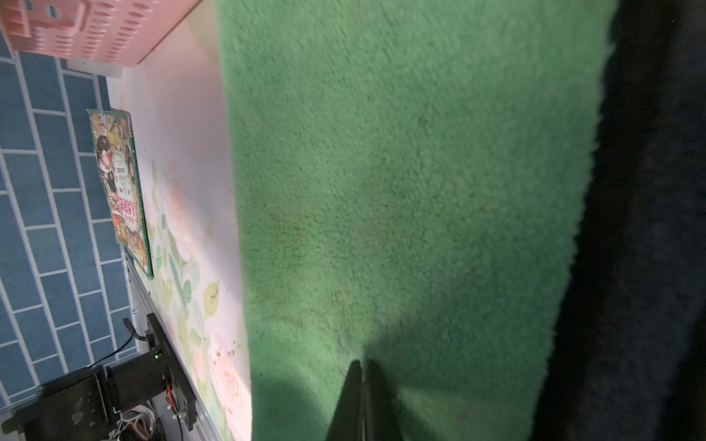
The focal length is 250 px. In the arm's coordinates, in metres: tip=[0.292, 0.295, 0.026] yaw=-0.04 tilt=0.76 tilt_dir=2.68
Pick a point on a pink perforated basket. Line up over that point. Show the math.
Pink perforated basket: pixel (111, 31)
Where the gripper would land: (366, 360)
Offset right in the picture ≈ -0.219 m
Offset up in the picture ≈ 0.167 m
Picture right, in the arm's axes = (cos(yaw), sin(yaw)) = (cos(-0.04), sin(-0.04)) = (0.999, -0.040)
Picture up, in the arm's axes = (-sin(yaw), cos(yaw)) = (0.040, 0.999)
Move = offset right × picture right + offset up × picture up = -0.219 × (0.999, -0.040) + 0.167 × (0.040, 0.999) = (-0.212, 0.176) m
New position = tip + move = (0.292, 0.295) + (-0.212, 0.176) = (0.080, 0.471) m
Length of the move = √((-0.212)² + 0.176²) = 0.276 m
Lined up to begin with (within 0.02 m)? 0.276 ≥ 0.02, so no
